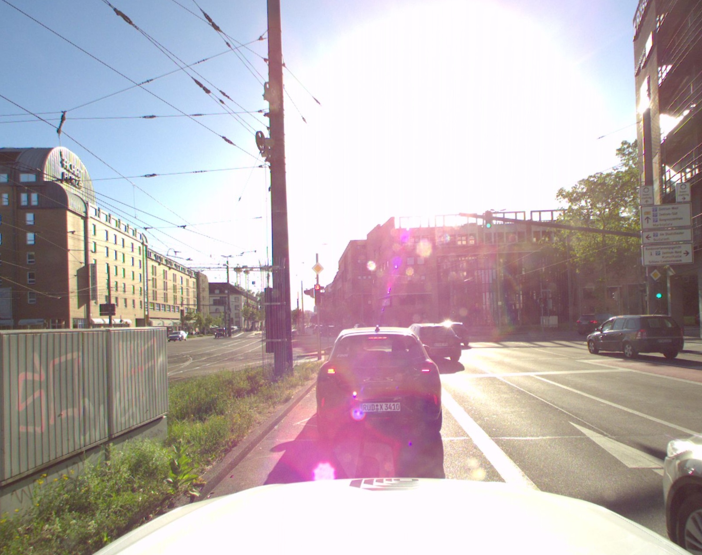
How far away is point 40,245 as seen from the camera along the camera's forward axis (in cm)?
6323

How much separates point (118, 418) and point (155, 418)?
74 centimetres

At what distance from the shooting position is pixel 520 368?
40.6 feet

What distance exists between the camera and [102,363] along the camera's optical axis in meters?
4.16

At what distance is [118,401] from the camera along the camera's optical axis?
4.35 meters

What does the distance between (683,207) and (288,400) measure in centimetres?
2116

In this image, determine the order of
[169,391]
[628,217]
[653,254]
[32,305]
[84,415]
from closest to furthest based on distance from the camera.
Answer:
[84,415] < [169,391] < [653,254] < [628,217] < [32,305]

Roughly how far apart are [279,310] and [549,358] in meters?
10.9

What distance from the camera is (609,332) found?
53.6 ft

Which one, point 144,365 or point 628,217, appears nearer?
point 144,365

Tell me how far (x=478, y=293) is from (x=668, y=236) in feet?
170

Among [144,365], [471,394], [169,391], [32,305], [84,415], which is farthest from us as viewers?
[32,305]

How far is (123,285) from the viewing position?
82.0 metres

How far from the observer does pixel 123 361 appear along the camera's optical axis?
14.8 feet

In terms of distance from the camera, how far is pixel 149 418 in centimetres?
485

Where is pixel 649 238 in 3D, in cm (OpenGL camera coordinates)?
(1432, 180, -1955)

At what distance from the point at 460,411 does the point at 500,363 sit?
311 inches

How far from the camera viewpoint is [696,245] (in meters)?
19.0

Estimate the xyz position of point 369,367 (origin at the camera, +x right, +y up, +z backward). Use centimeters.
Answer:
(25, -117, -541)

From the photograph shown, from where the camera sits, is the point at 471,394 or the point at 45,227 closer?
the point at 471,394

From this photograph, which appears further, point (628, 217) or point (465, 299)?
point (465, 299)

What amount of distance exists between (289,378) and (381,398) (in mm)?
5914

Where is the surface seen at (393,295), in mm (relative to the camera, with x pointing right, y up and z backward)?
(7782, -3334, -75659)
